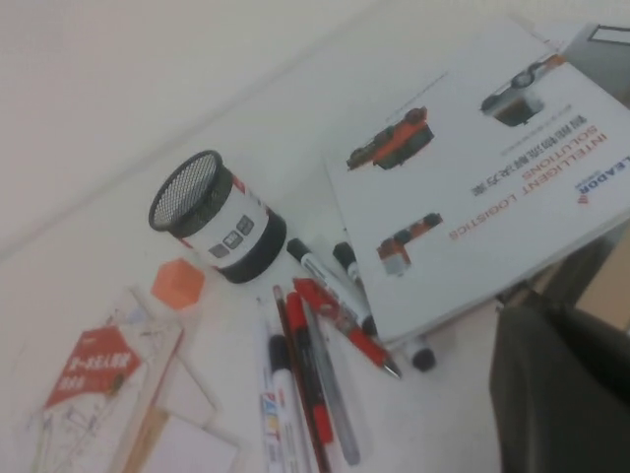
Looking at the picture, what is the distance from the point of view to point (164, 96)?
0.865 meters

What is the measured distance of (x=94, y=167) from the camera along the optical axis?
97.3 centimetres

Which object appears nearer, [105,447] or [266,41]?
[105,447]

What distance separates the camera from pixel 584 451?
0.221ft

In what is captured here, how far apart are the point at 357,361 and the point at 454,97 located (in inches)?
10.06

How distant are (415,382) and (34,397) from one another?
527mm

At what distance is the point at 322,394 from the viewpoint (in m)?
0.427

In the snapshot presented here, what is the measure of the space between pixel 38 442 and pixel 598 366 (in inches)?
26.66

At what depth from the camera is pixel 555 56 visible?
0.477 metres

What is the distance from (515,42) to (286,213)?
0.261 metres

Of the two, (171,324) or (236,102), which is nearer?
(171,324)

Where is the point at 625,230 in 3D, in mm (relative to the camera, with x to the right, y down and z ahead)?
(189, -8, 356)

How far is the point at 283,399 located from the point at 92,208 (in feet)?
2.179

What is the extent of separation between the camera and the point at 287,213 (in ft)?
1.981

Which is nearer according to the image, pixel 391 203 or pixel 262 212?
pixel 391 203

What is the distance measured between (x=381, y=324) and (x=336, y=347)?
5.3 centimetres

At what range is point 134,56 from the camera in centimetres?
81.3

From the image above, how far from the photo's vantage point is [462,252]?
42.0 cm

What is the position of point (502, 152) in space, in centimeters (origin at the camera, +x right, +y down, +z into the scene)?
(14.8, -6.9, 45.3)

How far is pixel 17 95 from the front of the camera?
86.1 centimetres

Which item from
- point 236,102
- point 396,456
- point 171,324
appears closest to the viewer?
point 396,456

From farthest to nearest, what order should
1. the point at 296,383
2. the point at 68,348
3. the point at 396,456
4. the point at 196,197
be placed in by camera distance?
the point at 68,348 → the point at 196,197 → the point at 296,383 → the point at 396,456

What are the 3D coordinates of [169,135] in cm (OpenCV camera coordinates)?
(-21.0, -16.5, 91.3)
